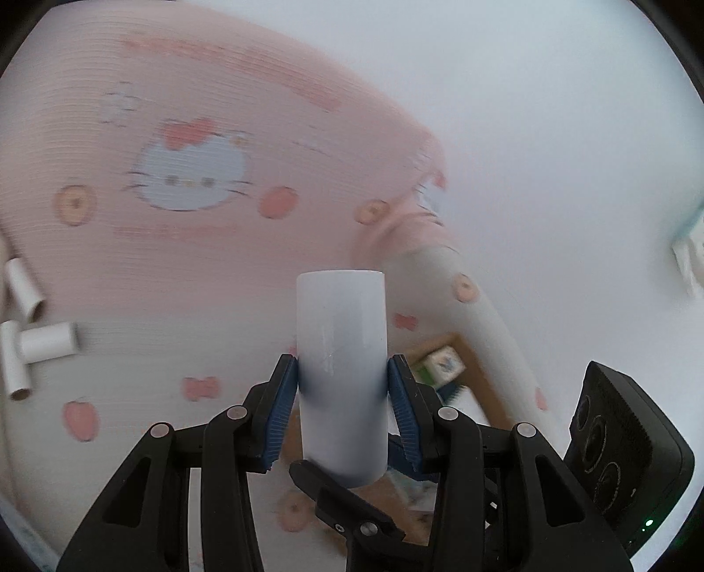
the spot at pixel (158,276) z-depth ... 0.381 m
Euclidean the spot at pixel (345,413)–the spot at pixel (349,375) ... 0.017 m
nearer to lens (the spot at pixel (207,254) / the spot at pixel (345,413)) ... the spot at pixel (345,413)
depth separation the spot at pixel (349,375) to the spot at pixel (501,375) ... 0.314 m
the spot at pixel (559,290) depth (from camera) ... 0.470 m
the spot at pixel (493,192) distance from lens ... 0.567 m
